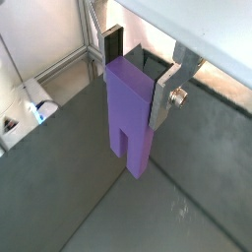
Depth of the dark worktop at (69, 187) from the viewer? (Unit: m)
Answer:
0.369m
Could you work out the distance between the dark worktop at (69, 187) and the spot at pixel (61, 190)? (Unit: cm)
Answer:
1.8cm
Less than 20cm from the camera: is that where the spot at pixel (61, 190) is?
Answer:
nope
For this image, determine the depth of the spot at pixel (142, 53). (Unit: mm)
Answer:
494mm
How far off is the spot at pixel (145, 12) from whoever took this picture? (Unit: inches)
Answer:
3.1in
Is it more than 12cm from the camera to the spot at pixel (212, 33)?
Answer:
nope
